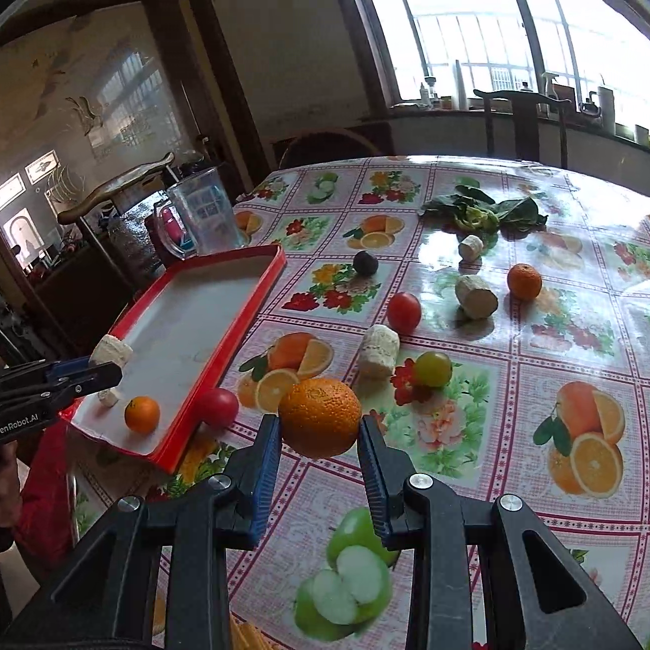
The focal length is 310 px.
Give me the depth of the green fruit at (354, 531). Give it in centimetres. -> 15.5 centimetres from the camera.
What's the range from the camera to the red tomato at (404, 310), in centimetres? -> Roughly 24.2 centimetres.
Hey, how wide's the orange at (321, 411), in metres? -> Around 0.031 metres across.
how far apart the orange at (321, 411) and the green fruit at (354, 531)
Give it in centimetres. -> I get 9.6 centimetres.
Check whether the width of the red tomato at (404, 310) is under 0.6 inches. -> No.
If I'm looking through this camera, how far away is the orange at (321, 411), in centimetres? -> The camera is 11.3 centimetres from the orange at (321, 411).
